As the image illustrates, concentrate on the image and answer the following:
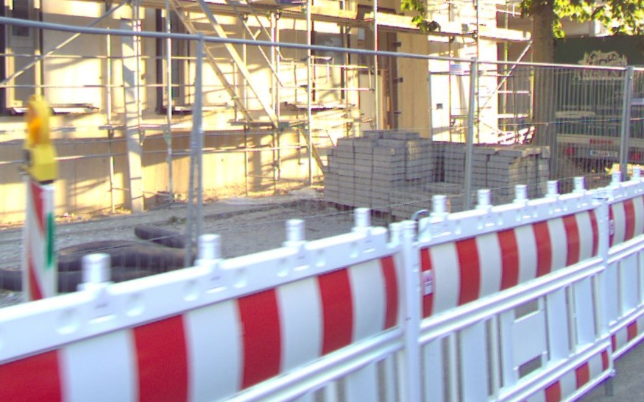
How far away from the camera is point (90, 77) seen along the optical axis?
11475mm

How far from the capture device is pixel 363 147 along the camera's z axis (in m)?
10.3

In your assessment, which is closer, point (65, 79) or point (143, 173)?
point (65, 79)

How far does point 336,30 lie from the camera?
53.4 feet

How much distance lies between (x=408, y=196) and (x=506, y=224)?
51.8 inches

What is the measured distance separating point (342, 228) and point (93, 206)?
14.9 feet

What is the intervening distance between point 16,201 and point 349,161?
502cm

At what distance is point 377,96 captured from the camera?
19173 millimetres

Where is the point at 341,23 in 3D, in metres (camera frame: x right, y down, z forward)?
(0.44, -3.78, 16.36)

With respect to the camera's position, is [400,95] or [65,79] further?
[400,95]

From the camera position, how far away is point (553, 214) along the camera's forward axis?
1116 centimetres

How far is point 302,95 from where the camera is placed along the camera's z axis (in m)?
15.4

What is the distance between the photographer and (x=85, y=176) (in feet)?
37.8

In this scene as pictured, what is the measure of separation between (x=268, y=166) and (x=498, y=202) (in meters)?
5.95

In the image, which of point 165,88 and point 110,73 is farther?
point 165,88

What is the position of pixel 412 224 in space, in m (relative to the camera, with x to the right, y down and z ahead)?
(1.10, 0.27, 9.85)

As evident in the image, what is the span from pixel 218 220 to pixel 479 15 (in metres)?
13.4

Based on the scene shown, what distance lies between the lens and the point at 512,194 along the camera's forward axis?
9975 mm

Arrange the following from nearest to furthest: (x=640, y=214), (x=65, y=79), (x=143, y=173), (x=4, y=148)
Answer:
1. (x=640, y=214)
2. (x=4, y=148)
3. (x=65, y=79)
4. (x=143, y=173)

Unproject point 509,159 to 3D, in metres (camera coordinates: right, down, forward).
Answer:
(2.45, -0.56, 10.55)

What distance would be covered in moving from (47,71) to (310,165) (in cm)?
644

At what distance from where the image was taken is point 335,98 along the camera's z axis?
16.3m

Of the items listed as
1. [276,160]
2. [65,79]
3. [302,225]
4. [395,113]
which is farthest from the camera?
[395,113]
